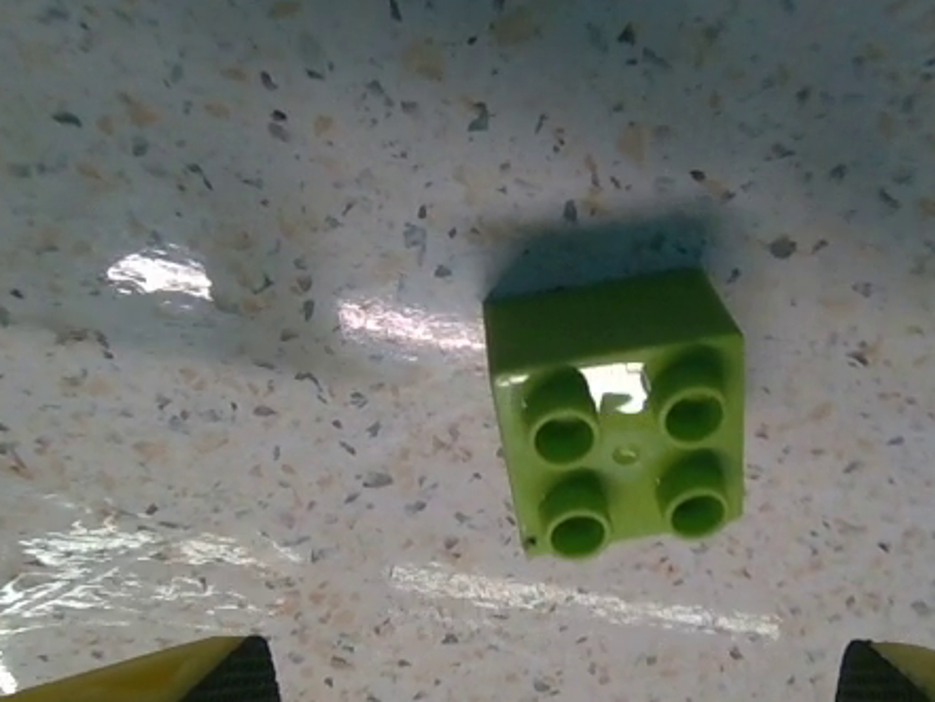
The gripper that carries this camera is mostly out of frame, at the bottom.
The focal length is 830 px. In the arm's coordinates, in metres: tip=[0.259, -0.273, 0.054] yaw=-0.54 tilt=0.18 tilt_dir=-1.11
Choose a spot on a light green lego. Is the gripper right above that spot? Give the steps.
Light green lego: pixel (618, 412)
Where the gripper would land: (532, 547)
Offset right in the image ≈ 0.011 m
Offset up in the image ≈ 0.019 m
Image right, in the arm's axes = (cos(yaw), sin(yaw)) = (cos(-0.54), sin(-0.54)) = (0.858, -0.514)
Image up, in the arm's axes = (-sin(yaw), cos(yaw)) = (0.514, 0.858)
Move = offset right × image right + offset up × image up = 0.011 × (0.858, -0.514) + 0.019 × (0.514, 0.858) = (0.019, 0.011) m
New position = tip + move = (0.259, -0.273) + (0.019, 0.011) = (0.278, -0.262) m
Distance to move = √(0.019² + 0.011²) = 0.022 m
Lined up (within 0.02 m)? 0.022 ≥ 0.02, so no
